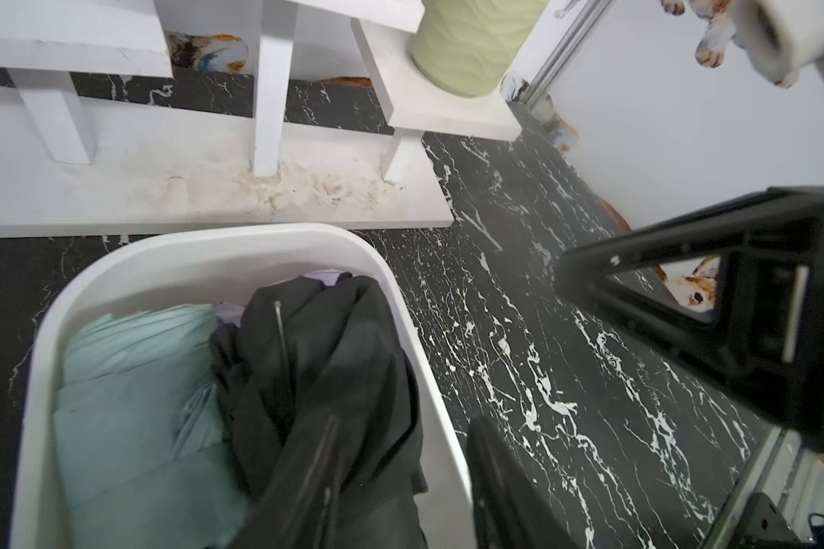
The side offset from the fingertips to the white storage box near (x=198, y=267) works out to 12 centimeters to the left.
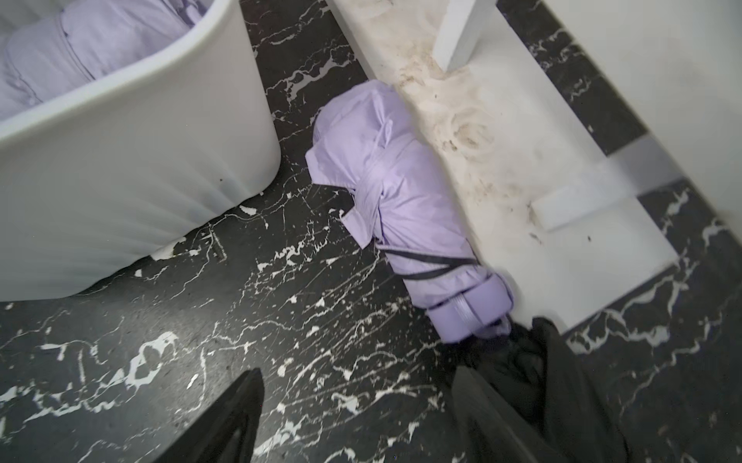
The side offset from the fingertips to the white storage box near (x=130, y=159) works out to 10 centimeters to the left.
